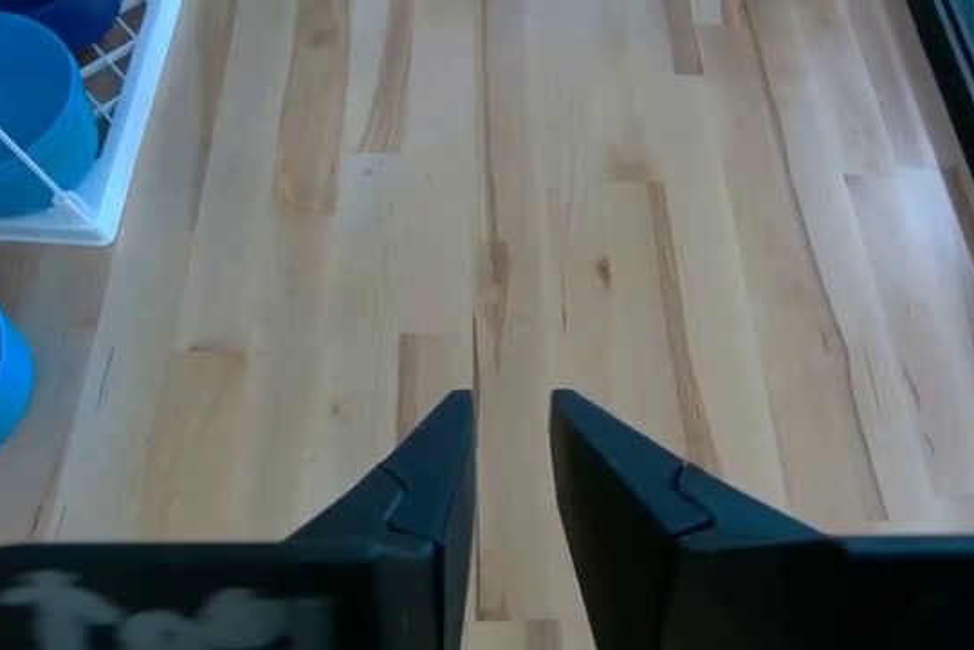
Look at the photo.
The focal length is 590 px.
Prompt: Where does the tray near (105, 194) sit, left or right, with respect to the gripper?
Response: Left

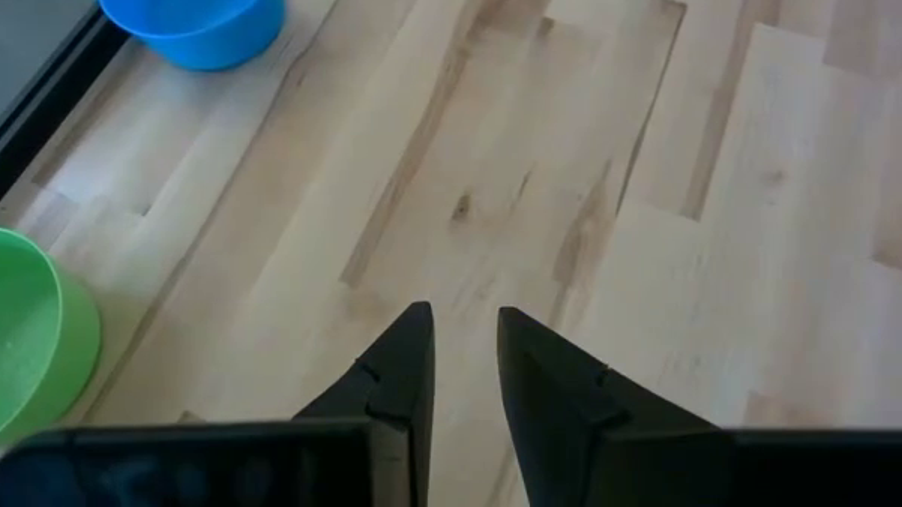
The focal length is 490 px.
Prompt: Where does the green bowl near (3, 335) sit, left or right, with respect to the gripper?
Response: Left

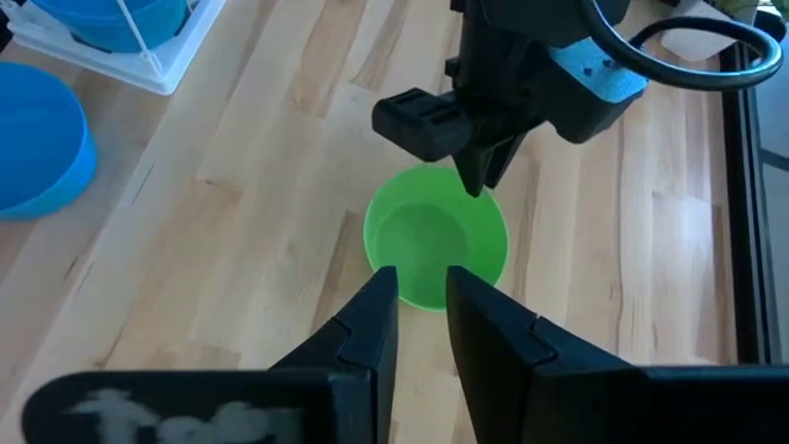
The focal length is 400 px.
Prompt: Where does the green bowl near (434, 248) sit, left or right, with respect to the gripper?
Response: Right

